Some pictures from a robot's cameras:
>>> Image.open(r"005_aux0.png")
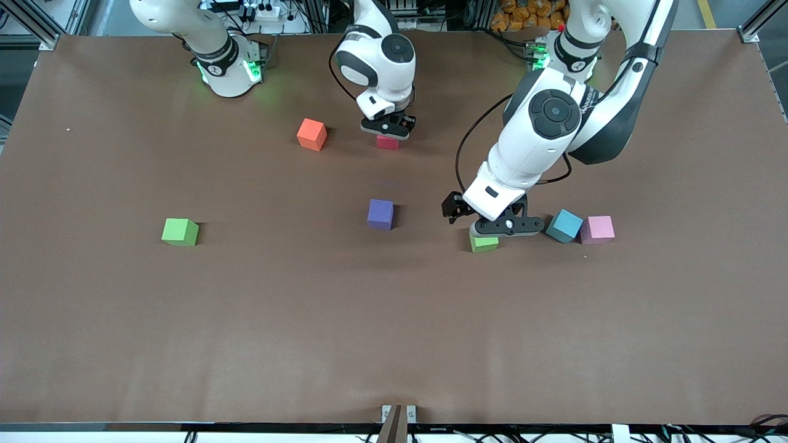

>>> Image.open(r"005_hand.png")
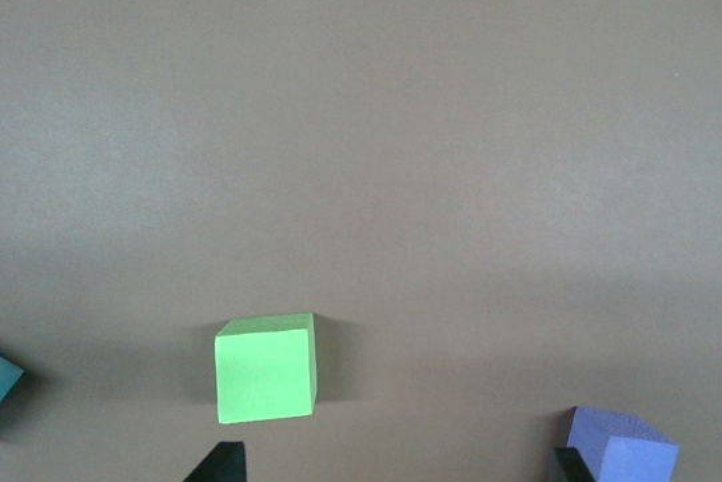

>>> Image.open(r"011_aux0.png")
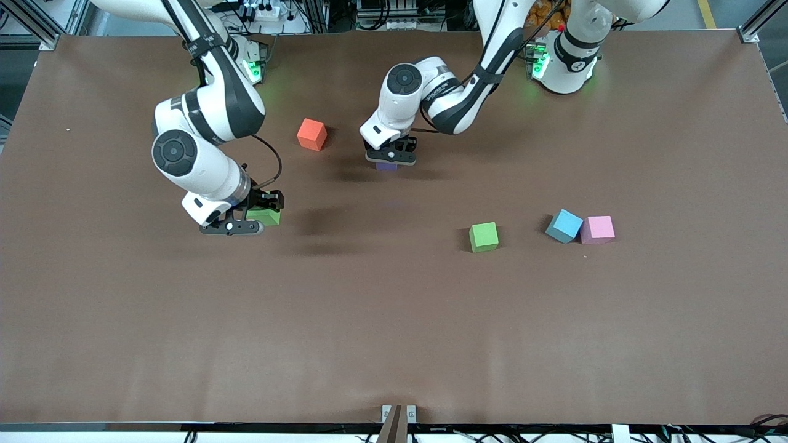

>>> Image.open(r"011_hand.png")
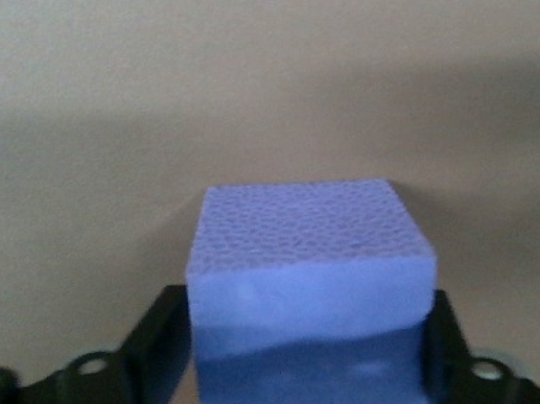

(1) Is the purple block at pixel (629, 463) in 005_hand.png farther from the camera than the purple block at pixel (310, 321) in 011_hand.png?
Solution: yes
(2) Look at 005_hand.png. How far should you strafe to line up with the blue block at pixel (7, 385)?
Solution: left: 28.4 cm
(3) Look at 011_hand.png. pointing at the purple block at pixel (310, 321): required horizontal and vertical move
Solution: right: 0.4 cm, up: 1.9 cm
